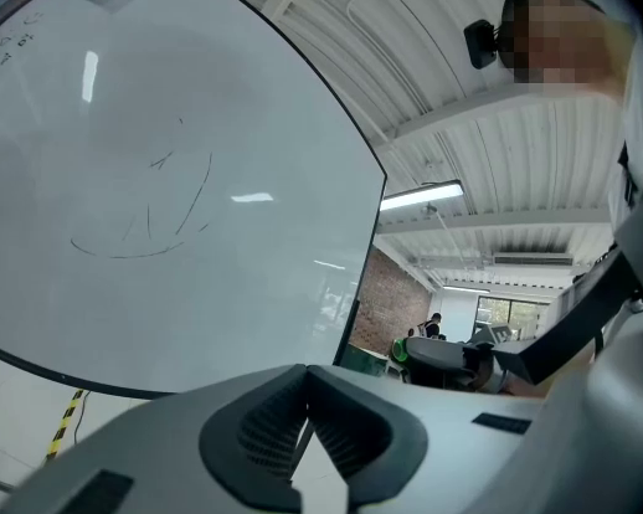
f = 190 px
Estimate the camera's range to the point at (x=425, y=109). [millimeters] Around 1595 mm
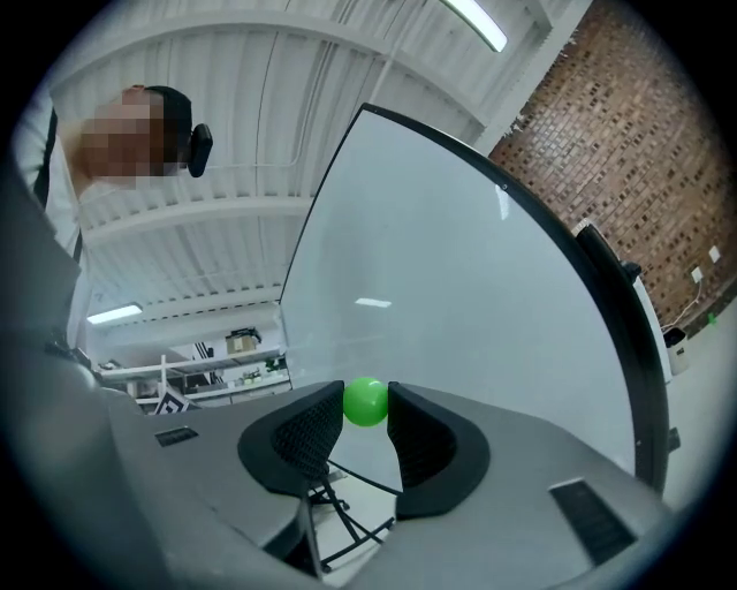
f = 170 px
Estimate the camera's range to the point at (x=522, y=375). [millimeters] Around 168 mm
